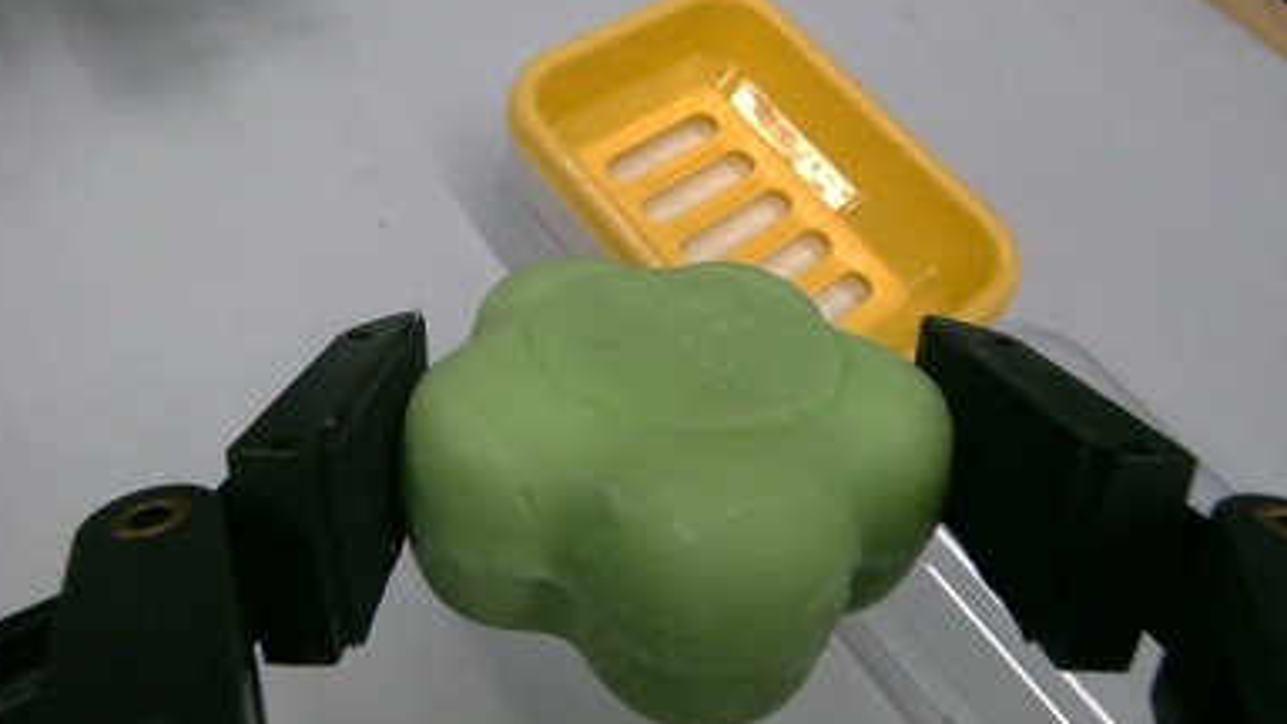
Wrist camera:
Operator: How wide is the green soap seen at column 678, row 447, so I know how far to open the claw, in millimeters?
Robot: 54 mm.
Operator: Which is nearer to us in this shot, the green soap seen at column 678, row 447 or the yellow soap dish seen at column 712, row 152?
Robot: The green soap.
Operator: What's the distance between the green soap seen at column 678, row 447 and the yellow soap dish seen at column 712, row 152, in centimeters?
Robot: 17.4 cm.
